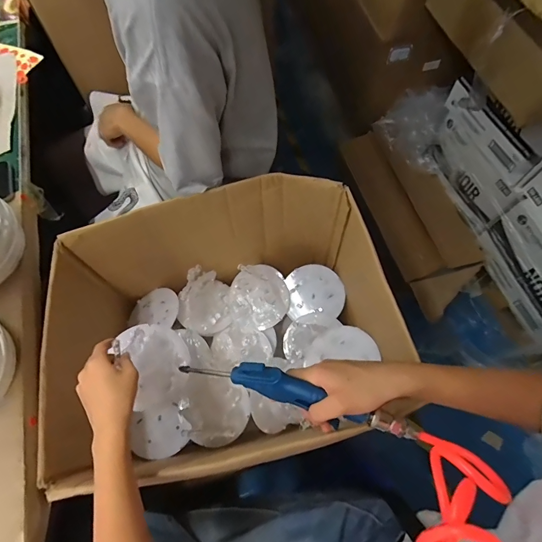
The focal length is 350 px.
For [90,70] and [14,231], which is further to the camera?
[90,70]

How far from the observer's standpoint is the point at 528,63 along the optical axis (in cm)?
71.6

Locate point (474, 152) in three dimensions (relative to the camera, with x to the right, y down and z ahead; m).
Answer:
(0.643, -0.375, 1.124)

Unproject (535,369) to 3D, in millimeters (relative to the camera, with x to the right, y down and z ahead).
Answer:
(807, 300, 1100)

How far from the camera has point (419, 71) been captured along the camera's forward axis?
1212 mm

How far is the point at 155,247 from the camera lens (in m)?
0.640

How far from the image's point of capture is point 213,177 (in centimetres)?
55.7

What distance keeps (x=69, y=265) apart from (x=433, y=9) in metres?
1.053

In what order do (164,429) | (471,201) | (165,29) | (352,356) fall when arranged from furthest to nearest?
(471,201)
(164,429)
(352,356)
(165,29)

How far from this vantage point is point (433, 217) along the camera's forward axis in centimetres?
129.3

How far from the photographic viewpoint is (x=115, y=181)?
2.685 ft

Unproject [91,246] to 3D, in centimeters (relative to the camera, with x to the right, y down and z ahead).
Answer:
(-28.4, -3.8, 55.4)

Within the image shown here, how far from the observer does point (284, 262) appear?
804mm

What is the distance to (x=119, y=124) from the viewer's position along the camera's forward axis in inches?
25.90

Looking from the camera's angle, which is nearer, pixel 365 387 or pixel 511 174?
pixel 365 387

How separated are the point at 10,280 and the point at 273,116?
47.1 centimetres

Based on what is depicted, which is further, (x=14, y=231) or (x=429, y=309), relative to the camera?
(x=429, y=309)

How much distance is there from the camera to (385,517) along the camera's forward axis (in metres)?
0.501

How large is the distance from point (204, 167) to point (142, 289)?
1.198 ft

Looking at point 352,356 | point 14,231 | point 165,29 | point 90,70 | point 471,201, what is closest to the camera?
point 165,29

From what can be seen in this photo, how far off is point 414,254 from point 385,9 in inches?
30.46

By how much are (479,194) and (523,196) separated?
13.3 cm

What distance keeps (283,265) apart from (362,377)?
46.6cm
